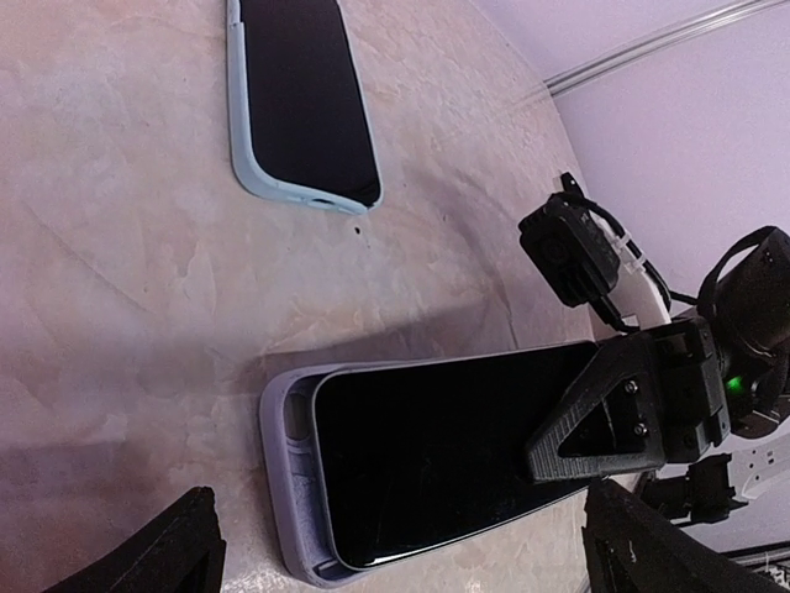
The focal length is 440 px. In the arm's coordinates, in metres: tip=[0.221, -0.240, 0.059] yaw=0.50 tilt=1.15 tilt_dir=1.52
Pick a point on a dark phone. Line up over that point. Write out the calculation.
Dark phone: at (421, 444)
Going straight down, the gripper lands at: (286, 504)
Error right in the picture: about 0.042 m
Error up in the picture: about 0.022 m
Picture right, in the arm's axes = (cos(yaw), sin(yaw)) = (cos(0.50), sin(0.50)) = (0.878, 0.479)
Picture up, in the arm's axes = (-sin(yaw), cos(yaw)) = (-0.479, 0.878)
Move = error right * picture right + error up * picture up = 0.042 * (0.878, 0.479) + 0.022 * (-0.479, 0.878) = (0.026, 0.039) m
Goal = tip + move = (0.221, -0.240) + (0.026, 0.039) = (0.247, -0.201) m
Length of the move = sqrt(0.026^2 + 0.039^2) = 0.047 m
Lined up already (within 0.02 m)? 0.047 >= 0.02, so no
